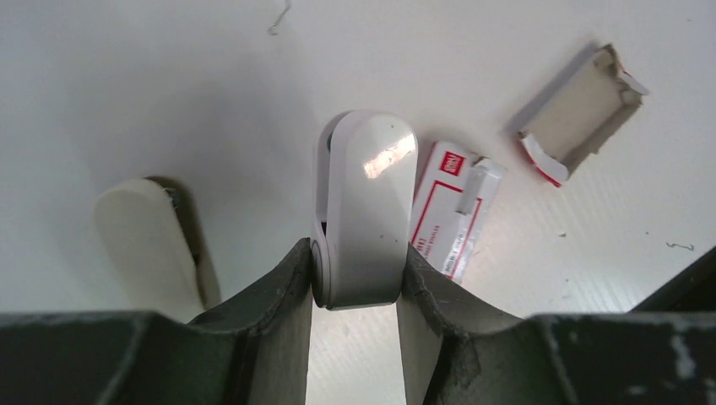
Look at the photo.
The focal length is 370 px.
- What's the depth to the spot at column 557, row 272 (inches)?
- 8.3 in
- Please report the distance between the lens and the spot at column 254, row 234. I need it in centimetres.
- 17.3 cm
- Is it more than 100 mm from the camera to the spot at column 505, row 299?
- yes
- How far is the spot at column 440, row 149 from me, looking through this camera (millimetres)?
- 176 mm
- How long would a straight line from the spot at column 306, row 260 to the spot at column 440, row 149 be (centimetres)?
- 9.2 cm
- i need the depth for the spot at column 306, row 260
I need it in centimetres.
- 11.9 cm
